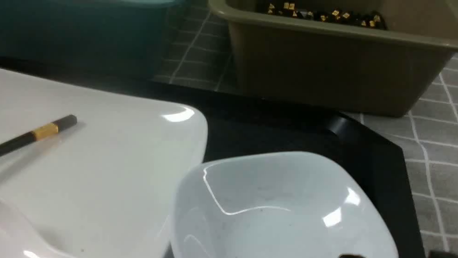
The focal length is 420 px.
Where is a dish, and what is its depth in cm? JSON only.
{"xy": [273, 212], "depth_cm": 29.8}
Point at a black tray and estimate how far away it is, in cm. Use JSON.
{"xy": [256, 125], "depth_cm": 38.2}
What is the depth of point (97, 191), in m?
0.29
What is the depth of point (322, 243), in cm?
28.1
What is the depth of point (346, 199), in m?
0.29
